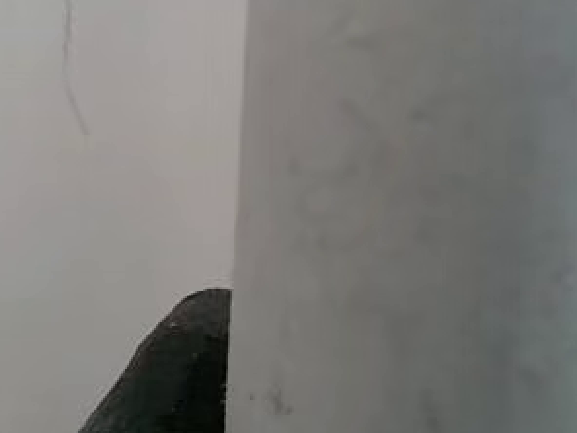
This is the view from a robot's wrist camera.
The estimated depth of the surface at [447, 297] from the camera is 5 cm.
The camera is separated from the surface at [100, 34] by 51 cm.
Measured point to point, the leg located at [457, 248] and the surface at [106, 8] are 48 cm apart.
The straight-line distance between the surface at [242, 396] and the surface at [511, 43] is 3 cm.
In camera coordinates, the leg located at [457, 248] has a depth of 5 cm.
